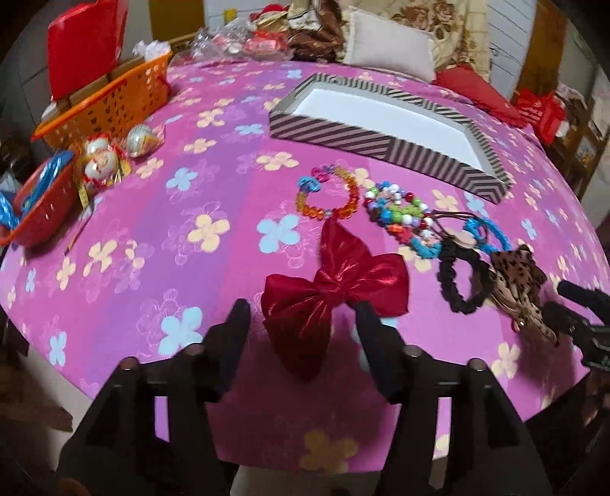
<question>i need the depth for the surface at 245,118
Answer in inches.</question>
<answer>12</answer>
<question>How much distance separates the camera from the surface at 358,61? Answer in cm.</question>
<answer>69</answer>
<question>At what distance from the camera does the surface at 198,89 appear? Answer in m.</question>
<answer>0.41</answer>
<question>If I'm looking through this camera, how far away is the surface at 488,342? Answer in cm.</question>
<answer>14</answer>
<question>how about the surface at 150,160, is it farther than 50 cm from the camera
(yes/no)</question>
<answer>no</answer>
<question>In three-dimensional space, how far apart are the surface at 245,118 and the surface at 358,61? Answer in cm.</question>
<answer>73</answer>
